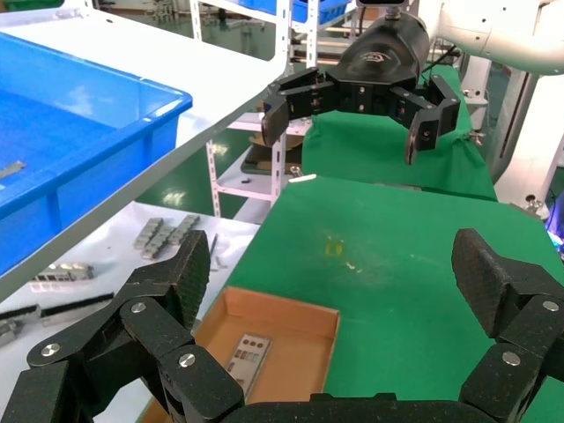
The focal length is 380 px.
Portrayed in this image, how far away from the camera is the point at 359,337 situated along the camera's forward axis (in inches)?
22.55

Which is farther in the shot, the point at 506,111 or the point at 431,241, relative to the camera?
the point at 506,111

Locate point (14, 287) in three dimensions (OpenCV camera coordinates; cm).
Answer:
(-20.0, 5.7, 29.5)

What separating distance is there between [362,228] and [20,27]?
720 mm

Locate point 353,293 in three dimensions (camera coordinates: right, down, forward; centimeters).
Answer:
(12.4, 14.0, 64.9)

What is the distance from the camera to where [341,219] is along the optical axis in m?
0.825

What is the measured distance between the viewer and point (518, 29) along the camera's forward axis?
1.582 ft

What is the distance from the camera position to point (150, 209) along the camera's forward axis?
1.093 metres

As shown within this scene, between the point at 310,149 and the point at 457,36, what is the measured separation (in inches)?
36.61

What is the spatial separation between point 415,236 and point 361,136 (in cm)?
68.0

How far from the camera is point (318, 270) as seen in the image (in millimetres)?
690

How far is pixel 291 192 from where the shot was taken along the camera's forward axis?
2.990 ft

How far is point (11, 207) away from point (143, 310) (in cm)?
21.3

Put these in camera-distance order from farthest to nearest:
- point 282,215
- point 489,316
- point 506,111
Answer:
point 506,111 → point 282,215 → point 489,316

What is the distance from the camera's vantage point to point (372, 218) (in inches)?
32.67

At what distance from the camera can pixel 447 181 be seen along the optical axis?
4.457 ft

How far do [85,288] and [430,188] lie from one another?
3.813 feet

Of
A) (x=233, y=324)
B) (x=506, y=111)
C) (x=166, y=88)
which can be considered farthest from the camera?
(x=506, y=111)

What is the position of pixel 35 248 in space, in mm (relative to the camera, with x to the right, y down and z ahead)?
(-190, 28, 305)

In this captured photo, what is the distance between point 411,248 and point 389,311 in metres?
0.179

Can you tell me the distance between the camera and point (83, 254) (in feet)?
2.962

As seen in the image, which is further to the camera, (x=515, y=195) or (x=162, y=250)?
(x=515, y=195)
